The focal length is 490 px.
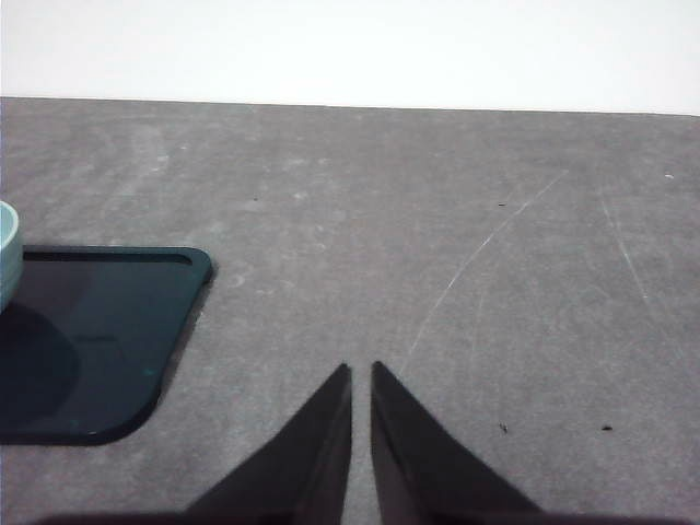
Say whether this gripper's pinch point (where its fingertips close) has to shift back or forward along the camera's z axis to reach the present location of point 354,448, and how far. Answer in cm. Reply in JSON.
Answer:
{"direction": "forward", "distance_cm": 11.4}

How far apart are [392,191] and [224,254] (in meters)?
0.177

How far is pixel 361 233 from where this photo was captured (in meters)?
0.407

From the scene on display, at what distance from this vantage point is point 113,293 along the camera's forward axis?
1.068 ft

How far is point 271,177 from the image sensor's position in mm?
491

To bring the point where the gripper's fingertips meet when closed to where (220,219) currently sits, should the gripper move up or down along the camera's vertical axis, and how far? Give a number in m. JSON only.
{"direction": "up", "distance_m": 0.065}

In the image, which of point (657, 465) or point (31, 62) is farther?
point (31, 62)

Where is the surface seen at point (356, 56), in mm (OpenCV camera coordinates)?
(-4, -271, 653)

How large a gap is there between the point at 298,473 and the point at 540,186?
47.1 cm

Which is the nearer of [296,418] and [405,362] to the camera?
[296,418]

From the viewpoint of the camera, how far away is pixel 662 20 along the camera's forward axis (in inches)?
24.43

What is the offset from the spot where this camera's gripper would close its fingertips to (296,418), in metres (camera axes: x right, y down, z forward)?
(-0.013, 0.000, -0.030)

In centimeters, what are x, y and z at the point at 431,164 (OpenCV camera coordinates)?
(7.8, -10.4, 53.0)

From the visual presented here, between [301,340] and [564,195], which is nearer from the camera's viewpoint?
[301,340]

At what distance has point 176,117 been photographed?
63.1 centimetres

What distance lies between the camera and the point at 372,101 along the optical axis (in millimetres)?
685

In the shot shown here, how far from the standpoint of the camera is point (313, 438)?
8.5 cm

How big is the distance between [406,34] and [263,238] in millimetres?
391

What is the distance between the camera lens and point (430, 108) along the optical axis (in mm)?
691

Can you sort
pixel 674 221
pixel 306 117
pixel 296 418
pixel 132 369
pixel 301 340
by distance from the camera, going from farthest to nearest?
pixel 306 117 > pixel 674 221 > pixel 301 340 > pixel 132 369 > pixel 296 418

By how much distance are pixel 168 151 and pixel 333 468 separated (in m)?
0.515

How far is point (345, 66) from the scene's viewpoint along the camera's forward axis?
66.1 cm

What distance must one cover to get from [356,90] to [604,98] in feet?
1.113

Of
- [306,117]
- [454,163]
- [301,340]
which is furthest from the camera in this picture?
[306,117]

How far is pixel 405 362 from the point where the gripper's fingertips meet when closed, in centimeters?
16.8

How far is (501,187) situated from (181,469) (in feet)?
1.253

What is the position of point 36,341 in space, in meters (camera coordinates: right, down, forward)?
(-0.186, 0.047, 0.286)
